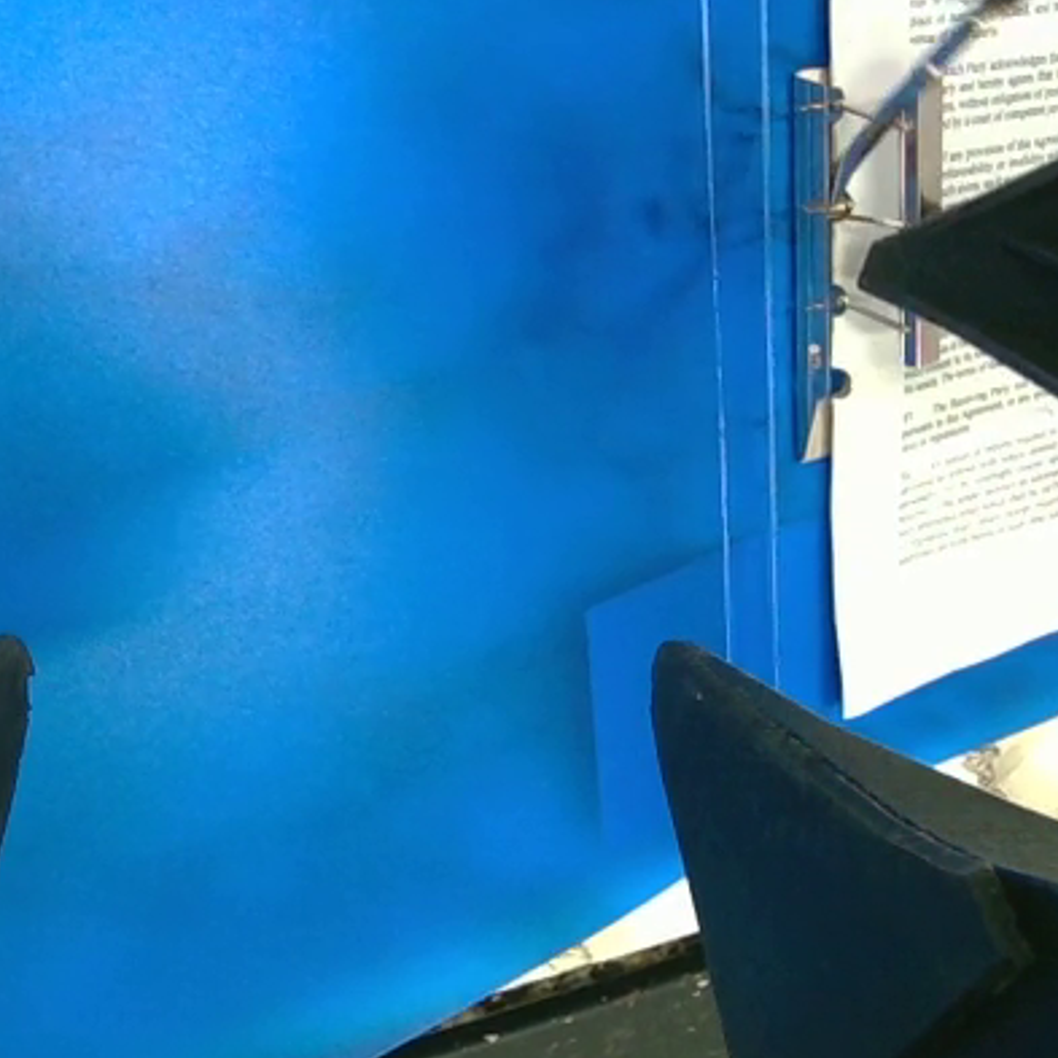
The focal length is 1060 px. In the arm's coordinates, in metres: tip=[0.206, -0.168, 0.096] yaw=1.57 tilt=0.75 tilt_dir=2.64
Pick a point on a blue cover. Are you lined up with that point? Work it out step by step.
Blue cover: at (235, 289)
Spot straight below the gripper: (190, 535)
Gap right in the picture ≈ 0.011 m
Gap up in the picture ≈ 0.051 m
Picture right, in the arm's axes = (cos(yaw), sin(yaw)) = (cos(1.57), sin(1.57)) = (0.001, 1.000)
Picture up, in the arm's axes = (-sin(yaw), cos(yaw)) = (-1.000, 0.001)
Move = gap right · picture right + gap up · picture up = 0.011 · (0.001, 1.000) + 0.051 · (-1.000, 0.001) = (-0.051, 0.011) m
Target = tip + move = (0.206, -0.168) + (-0.051, 0.011) = (0.155, -0.157) m
Distance to move = √((-0.051)² + 0.011²) = 0.052 m
Lined up (within 0.02 m)? 0.052 ≥ 0.02, so no
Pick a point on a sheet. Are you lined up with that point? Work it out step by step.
Sheet: at (997, 523)
Spot straight below the gripper: (190, 535)
Gap right in the picture ≈ 0.248 m
Gap up in the picture ≈ -0.020 m
Picture right, in the arm's axes = (cos(yaw), sin(yaw)) = (cos(1.57), sin(1.57)) = (0.001, 1.000)
Picture up, in the arm's axes = (-sin(yaw), cos(yaw)) = (-1.000, 0.001)
Move = gap right · picture right + gap up · picture up = 0.248 · (0.001, 1.000) + (-0.020) · (-1.000, 0.001) = (0.020, 0.248) m
Target = tip + move = (0.206, -0.168) + (0.020, 0.248) = (0.226, 0.080) m
Distance to move = √(0.020² + 0.248²) = 0.249 m
Lined up (within 0.02 m)? 0.249 ≥ 0.02, so no
